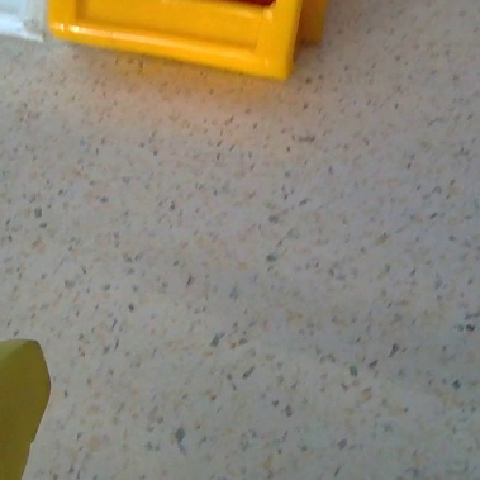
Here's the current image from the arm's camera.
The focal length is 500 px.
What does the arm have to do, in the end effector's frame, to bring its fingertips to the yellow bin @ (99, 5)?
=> Shift 9cm to the left, 4cm up and 17cm forward.
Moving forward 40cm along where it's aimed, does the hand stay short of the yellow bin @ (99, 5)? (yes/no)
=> no
